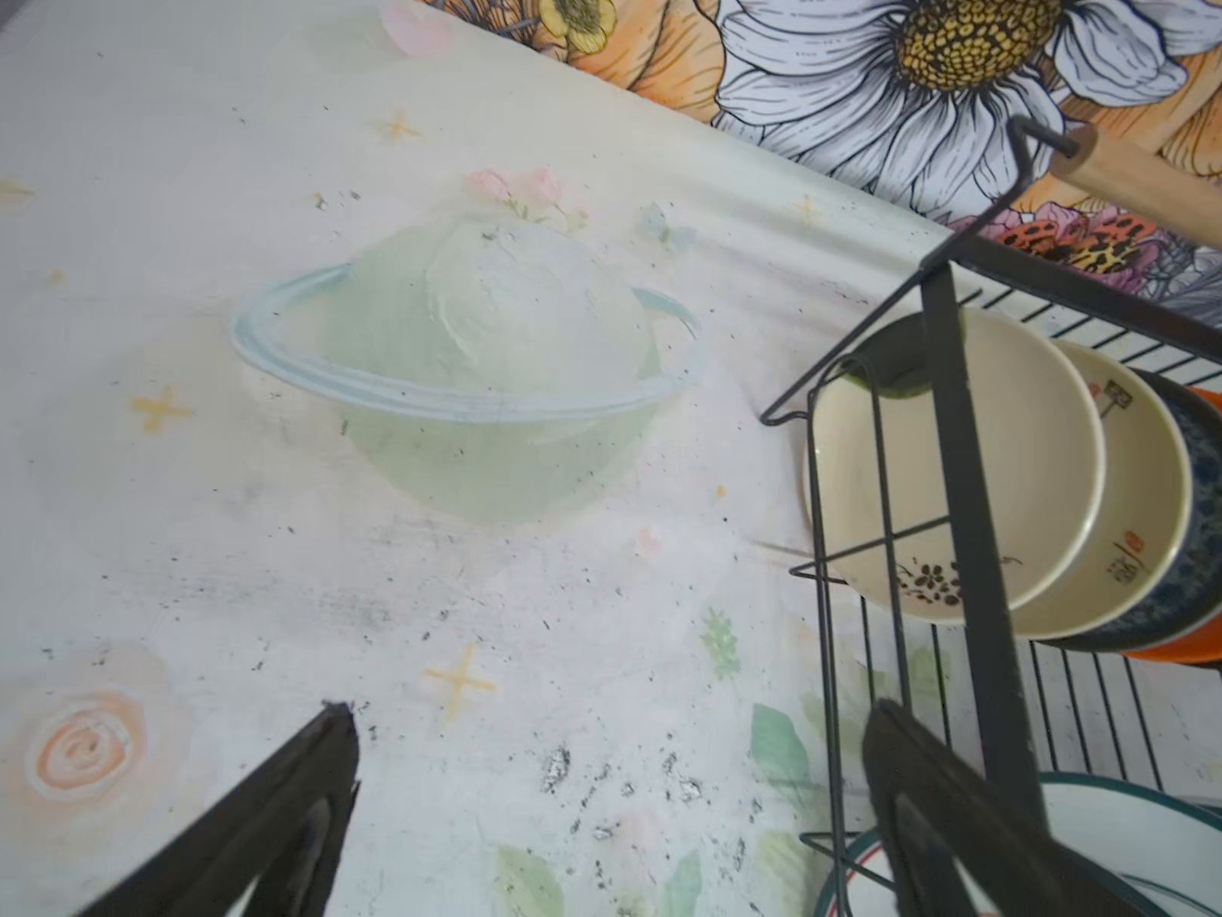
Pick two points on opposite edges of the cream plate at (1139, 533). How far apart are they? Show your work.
True size ~ 11.1 cm
Edge pixels: (1090, 627), (1133, 372)
Size in pixels = sqrt((1133 - 1090)**2 + (627 - 372)**2) = 259 px
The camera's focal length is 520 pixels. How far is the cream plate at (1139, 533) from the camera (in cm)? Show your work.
Depth = focal length * true size / size in pixels = 520 * 11.1 / 259 = 22.3 cm
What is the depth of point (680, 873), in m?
0.24
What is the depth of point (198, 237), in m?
0.28
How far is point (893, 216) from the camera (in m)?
0.48
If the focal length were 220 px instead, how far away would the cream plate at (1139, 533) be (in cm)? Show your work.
Depth = focal length * true size / size in pixels = 220 * 11.1 / 259 = 9.4 cm
